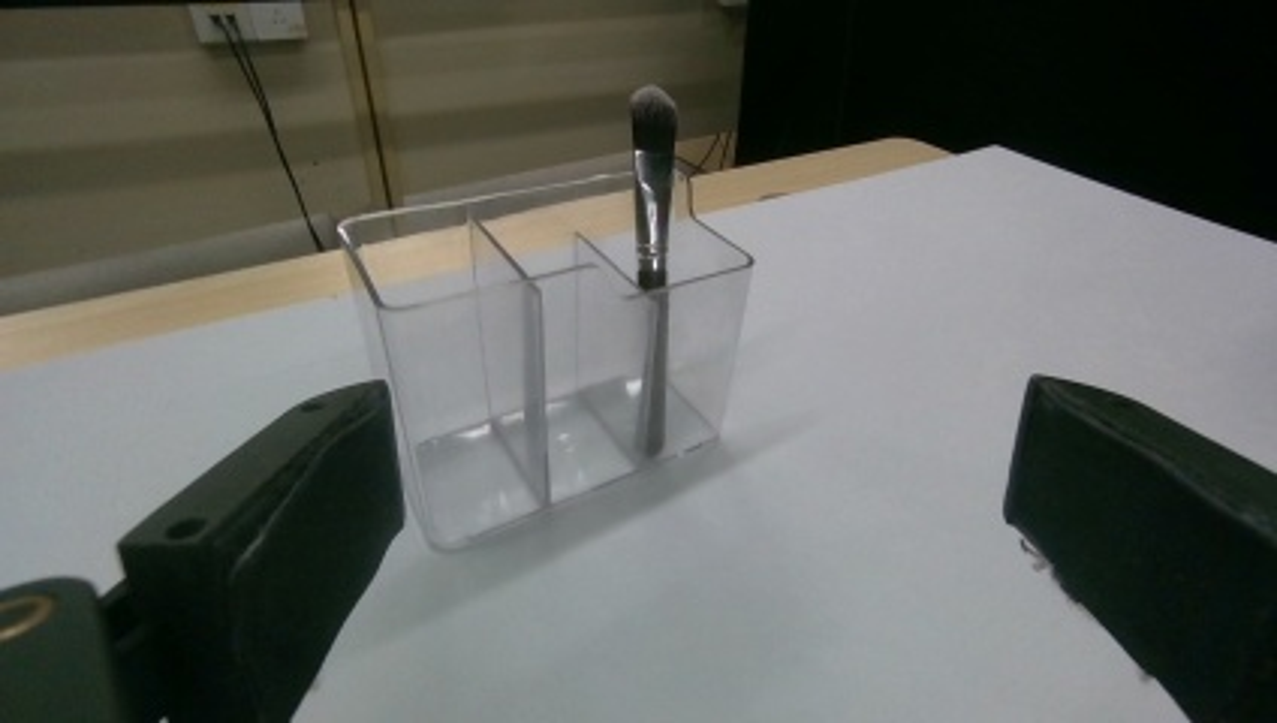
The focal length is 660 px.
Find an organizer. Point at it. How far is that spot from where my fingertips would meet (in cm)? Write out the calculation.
Where the fingertips would meet: at (695, 404), depth ≈ 11.4 cm
Organizer: at (516, 326), depth ≈ 18.9 cm
Forward = object depth − fingertip depth = 18.9 − 11.4 = 7.5 cm
Right of the fingertips ≈ -4.5 cm
Down from the fingertips ≈ -1.7 cm
Total distance = √(forward² + right² + down²) = √(7.5² + (-4.5)² + (-1.7)²) = 8.9 cm
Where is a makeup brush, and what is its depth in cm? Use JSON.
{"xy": [655, 112], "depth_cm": 24.5}
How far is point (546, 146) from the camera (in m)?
1.60
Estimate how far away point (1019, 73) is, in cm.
108.0
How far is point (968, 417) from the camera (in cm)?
30.3
